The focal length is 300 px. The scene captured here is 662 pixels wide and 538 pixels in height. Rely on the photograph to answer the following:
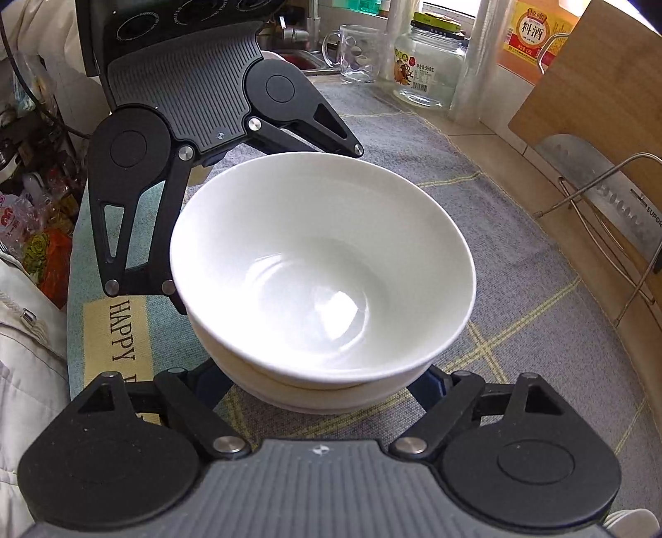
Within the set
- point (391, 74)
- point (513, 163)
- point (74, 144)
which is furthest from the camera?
point (74, 144)

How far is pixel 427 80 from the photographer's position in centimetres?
35.8

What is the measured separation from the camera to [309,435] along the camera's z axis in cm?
14.8

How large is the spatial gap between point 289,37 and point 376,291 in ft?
2.22

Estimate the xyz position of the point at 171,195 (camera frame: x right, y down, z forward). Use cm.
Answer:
(-6.7, -4.0, 12.5)

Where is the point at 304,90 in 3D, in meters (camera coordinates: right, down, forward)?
(-0.009, -0.110, 0.152)

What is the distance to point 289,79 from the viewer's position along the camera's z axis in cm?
14.6

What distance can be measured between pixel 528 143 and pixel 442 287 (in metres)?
0.28

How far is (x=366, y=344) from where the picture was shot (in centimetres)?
12.6

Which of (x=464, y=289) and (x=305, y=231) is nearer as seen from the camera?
(x=464, y=289)

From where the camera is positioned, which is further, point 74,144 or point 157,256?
point 74,144

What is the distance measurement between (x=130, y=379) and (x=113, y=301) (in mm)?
62

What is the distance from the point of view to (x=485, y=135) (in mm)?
371

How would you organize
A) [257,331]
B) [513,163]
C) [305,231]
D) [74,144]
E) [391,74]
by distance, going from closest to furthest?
[257,331]
[305,231]
[513,163]
[391,74]
[74,144]

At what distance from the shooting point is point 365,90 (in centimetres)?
40.4

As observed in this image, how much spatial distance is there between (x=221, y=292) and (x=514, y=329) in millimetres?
196

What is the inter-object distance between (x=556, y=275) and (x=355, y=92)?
1.207 ft

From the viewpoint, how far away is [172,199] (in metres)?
0.13

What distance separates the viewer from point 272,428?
0.15 metres

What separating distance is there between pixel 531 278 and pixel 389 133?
224 millimetres

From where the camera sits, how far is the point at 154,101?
0.361ft

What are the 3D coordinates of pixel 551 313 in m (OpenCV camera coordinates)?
(0.189, 0.024, 0.199)
